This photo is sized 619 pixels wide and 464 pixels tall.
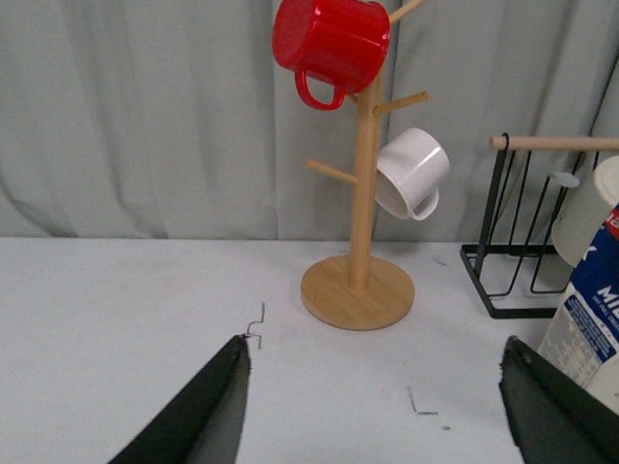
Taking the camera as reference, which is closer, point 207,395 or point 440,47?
point 207,395

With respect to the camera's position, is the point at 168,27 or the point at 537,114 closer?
the point at 168,27

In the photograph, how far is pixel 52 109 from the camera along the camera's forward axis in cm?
50.1

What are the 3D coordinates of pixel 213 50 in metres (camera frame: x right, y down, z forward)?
(-0.095, -0.181, 0.475)

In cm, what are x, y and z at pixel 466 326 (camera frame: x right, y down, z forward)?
(16.4, 9.8, 48.5)

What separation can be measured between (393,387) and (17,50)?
1.571ft

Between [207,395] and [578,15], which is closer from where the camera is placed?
[207,395]

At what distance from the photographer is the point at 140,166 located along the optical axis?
555 millimetres

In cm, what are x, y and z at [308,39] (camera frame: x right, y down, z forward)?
(-0.1, -13.8, 34.2)

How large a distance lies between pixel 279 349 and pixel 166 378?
0.348 feet

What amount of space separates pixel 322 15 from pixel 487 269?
0.367m

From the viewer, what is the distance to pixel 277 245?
617mm

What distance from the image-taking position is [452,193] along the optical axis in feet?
1.868

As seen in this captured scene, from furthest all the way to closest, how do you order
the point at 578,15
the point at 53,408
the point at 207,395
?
the point at 578,15, the point at 53,408, the point at 207,395

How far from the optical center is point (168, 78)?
1.586 feet

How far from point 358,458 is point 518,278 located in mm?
308

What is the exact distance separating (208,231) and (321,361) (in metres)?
0.255

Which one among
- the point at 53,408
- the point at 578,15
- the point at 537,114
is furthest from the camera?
the point at 537,114

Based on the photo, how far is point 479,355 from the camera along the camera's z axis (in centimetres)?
44.8

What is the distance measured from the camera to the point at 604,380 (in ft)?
1.023

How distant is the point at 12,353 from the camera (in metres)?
0.452

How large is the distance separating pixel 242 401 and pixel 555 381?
59 mm

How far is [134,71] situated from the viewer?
480mm
